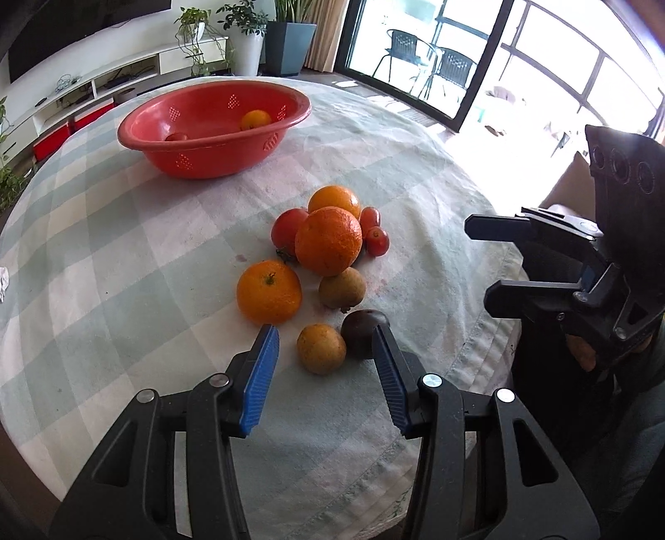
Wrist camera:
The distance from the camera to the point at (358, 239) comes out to 140 mm.
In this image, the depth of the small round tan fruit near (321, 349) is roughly 126 mm.
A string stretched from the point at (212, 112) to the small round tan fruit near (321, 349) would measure 309 mm.
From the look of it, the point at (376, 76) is 2127 mm from the camera.
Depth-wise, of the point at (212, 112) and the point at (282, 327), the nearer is the point at (282, 327).
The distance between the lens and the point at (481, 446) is 55 mm.
